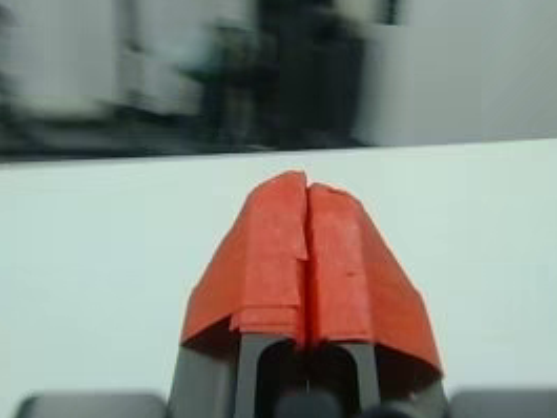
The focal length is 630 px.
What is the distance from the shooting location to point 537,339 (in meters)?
0.368

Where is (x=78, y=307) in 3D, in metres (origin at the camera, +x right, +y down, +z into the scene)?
(-0.116, 0.058, 0.371)

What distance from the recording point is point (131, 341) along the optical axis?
13.38 inches

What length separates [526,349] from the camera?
35.6cm

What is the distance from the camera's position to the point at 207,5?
104.83 inches

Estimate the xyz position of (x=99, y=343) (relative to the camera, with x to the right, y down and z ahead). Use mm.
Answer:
(-95, 72, 336)

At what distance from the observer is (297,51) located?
160.7cm

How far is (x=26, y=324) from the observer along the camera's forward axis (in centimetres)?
35.0

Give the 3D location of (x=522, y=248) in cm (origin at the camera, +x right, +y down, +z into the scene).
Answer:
(19.8, 3.2, 50.3)

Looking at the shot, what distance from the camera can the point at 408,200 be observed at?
0.594 m

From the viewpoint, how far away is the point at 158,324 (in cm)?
35.5

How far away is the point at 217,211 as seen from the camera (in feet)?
1.743
